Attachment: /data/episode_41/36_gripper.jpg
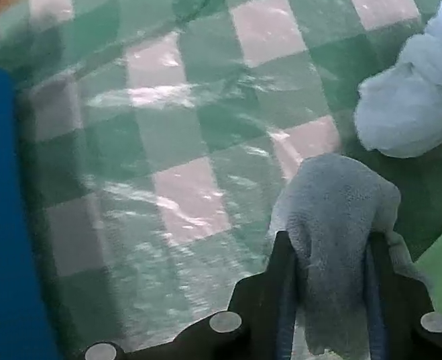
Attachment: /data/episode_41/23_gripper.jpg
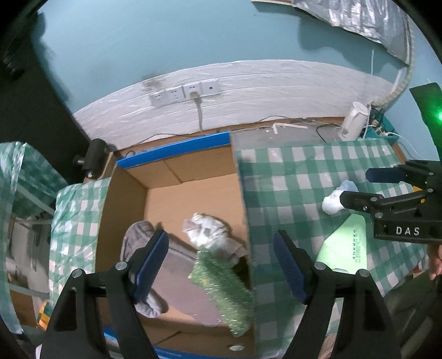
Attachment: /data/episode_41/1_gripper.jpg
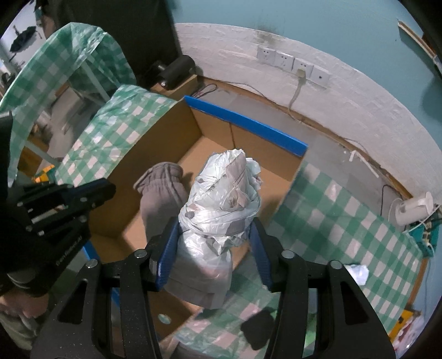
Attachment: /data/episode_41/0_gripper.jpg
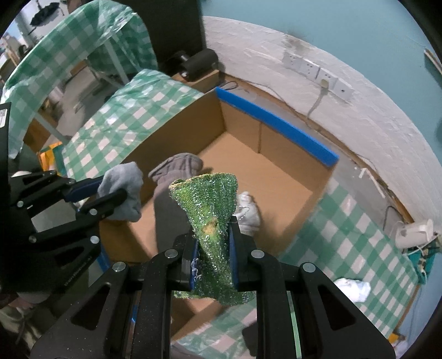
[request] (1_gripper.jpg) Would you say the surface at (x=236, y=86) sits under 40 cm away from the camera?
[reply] no
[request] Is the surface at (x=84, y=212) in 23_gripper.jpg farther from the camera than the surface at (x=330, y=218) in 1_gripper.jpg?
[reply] yes
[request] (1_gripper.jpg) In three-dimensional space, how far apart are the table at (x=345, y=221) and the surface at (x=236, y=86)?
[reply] ~86.4 cm
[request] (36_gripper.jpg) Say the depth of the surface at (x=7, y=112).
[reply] ~18.8 cm
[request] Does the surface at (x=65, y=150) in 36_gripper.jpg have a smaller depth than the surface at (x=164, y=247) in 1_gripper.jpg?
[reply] no
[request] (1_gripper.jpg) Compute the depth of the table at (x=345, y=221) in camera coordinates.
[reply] ~25.0 cm
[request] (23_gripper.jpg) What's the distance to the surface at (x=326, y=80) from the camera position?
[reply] ~63.5 cm
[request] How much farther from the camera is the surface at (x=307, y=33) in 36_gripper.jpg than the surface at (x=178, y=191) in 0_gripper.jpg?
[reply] 9.0 cm
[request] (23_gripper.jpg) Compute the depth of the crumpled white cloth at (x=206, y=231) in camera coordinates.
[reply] ~23.9 cm
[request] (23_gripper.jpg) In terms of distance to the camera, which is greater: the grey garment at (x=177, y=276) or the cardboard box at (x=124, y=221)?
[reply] the cardboard box
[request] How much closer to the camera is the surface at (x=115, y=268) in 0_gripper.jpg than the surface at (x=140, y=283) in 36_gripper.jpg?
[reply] 12.1 cm
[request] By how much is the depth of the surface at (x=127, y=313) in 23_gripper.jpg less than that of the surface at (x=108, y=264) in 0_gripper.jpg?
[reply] 12.3 cm
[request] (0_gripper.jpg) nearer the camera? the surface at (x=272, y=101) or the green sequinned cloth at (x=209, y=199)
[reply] the green sequinned cloth at (x=209, y=199)
